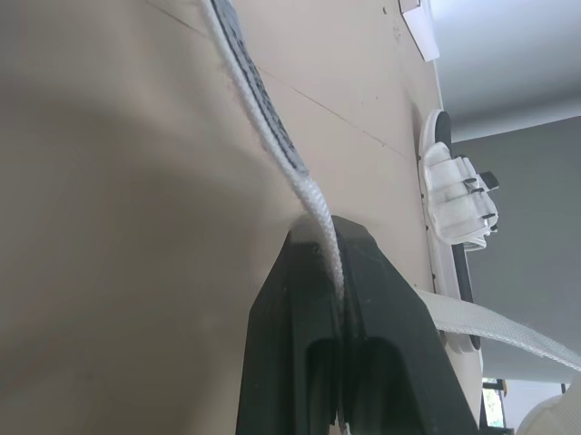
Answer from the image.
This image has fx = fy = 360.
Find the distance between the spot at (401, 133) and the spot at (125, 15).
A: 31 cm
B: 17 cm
A: 31 cm
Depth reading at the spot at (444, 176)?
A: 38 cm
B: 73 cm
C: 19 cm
A: 38 cm
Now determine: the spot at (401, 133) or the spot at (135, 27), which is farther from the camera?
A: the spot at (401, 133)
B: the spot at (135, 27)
A: the spot at (401, 133)
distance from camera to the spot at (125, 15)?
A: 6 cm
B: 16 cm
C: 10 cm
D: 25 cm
C: 10 cm
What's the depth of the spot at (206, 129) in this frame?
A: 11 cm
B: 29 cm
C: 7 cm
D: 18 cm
A: 11 cm
